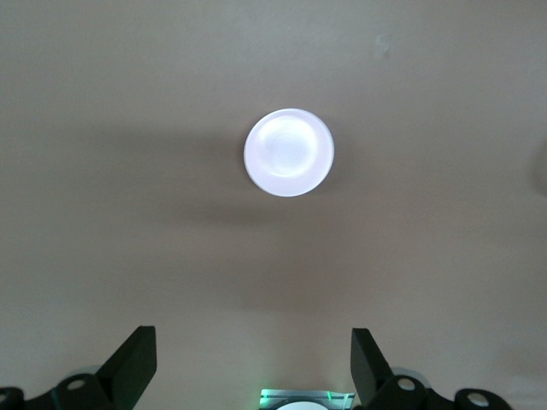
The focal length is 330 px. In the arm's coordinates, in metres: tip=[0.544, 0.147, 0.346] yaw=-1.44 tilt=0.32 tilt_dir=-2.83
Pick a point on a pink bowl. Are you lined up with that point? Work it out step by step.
Pink bowl: at (290, 153)
Where the gripper would land: (254, 160)
Gap right in the picture: about 0.052 m
Gap up in the picture: about 0.006 m
Picture right, in the arm's axes = (cos(yaw), sin(yaw)) = (cos(-1.44), sin(-1.44)) = (0.130, -0.991)
Picture up, in the arm's axes = (-sin(yaw), cos(yaw)) = (0.991, 0.130)
Move = gap right * picture right + gap up * picture up = 0.052 * (0.130, -0.991) + 0.006 * (0.991, 0.130) = (0.013, -0.051) m
New position = tip + move = (0.544, 0.147) + (0.013, -0.051) = (0.557, 0.096) m
Length of the move = sqrt(0.013^2 + (-0.051)^2) = 0.053 m
Lined up (within 0.02 m)? 0.053 >= 0.02, so no
